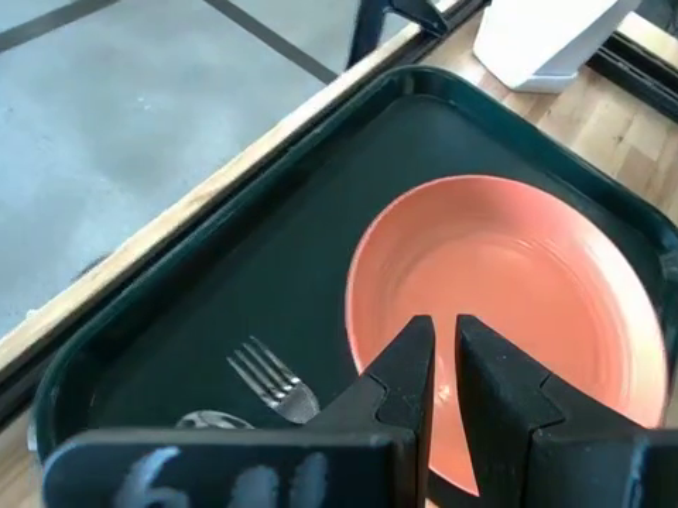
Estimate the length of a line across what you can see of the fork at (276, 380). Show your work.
True size: about 2.5 cm
Opposite edges: (260, 397), (289, 369)
Apparent size = sqrt((289 - 260)^2 + (397 - 369)^2) = 40 px
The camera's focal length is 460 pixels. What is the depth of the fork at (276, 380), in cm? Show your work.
Distance = focal length * true size / apparent size = 460 * 2.5 / 40 = 28.8 cm
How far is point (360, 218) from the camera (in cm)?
38.0
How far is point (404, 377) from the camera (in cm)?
7.2
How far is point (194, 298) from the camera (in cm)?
31.2
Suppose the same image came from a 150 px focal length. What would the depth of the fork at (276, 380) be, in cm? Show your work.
Distance = focal length * true size / apparent size = 150 * 2.5 / 40 = 9.4 cm
